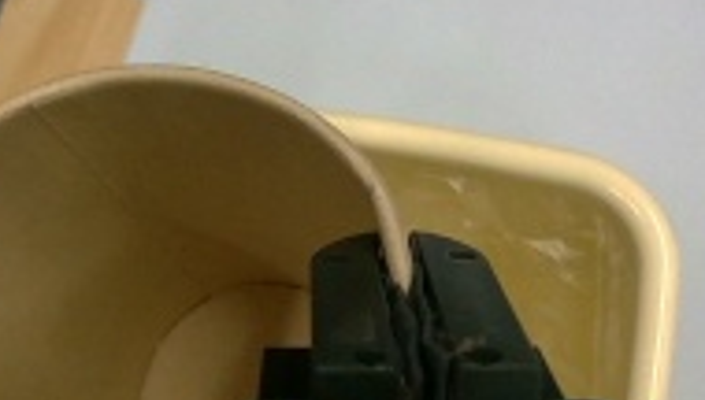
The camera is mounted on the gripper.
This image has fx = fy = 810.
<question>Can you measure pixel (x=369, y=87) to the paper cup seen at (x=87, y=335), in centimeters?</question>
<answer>23.1 cm</answer>
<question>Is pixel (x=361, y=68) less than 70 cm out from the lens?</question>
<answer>Yes</answer>
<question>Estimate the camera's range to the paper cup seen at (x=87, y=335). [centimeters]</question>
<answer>16.0 cm</answer>
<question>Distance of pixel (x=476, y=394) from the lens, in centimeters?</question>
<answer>7.7 cm</answer>
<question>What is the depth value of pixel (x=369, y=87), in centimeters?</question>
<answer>36.9 cm</answer>
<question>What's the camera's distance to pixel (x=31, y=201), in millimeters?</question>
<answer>127 mm</answer>
